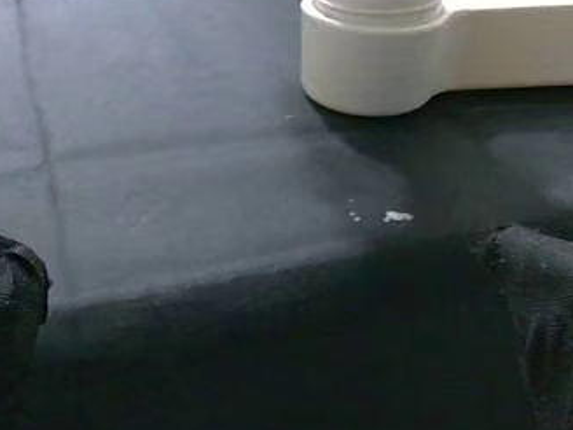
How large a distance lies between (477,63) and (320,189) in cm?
9.2

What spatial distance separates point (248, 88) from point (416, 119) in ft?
0.23

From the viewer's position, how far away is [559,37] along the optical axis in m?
0.27

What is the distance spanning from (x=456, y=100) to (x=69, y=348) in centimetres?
18.3

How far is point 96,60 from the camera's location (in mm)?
307

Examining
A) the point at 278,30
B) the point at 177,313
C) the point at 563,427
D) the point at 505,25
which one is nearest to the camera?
the point at 563,427

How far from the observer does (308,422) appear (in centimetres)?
21.8

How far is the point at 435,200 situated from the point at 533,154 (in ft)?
0.16

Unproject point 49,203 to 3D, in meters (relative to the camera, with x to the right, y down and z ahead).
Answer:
(-0.076, -0.003, 0.219)

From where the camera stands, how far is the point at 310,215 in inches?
8.75

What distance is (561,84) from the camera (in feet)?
0.92

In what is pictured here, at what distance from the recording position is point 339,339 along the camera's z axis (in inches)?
8.20

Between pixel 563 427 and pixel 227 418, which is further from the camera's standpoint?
pixel 227 418

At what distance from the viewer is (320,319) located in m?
0.20

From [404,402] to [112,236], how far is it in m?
0.10

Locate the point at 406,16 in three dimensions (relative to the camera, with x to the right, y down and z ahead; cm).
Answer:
(4.3, -7.2, 25.9)

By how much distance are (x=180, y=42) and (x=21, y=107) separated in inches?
3.54

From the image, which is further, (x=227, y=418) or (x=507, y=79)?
(x=507, y=79)

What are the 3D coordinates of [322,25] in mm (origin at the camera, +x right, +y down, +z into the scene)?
(13, -71, 265)

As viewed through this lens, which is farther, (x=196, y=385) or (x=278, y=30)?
(x=278, y=30)

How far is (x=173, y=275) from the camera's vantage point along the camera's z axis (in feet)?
0.65

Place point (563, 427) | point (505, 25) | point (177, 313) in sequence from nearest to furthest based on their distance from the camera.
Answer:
1. point (563, 427)
2. point (177, 313)
3. point (505, 25)

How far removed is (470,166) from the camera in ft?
0.81
